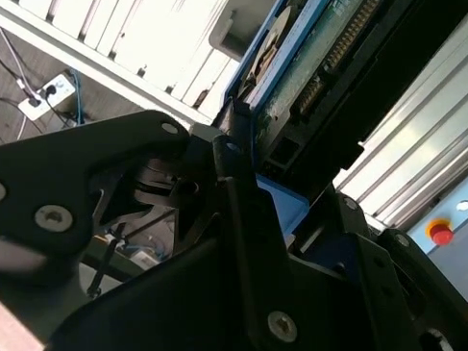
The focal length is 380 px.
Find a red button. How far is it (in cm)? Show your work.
Position in the image: (441, 234)
Edges: (433, 226), (449, 243)
Size in pixels = √((449 - 433)² + (243 - 226)²) = 23 px
Actual size ≈ 3.3 cm
Depth = focal length · actual size / size in pixels = 380 · 3.3 / 23 = 54.5 cm
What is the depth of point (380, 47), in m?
0.108
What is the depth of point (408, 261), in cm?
11.2
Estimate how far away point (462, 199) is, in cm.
52.2
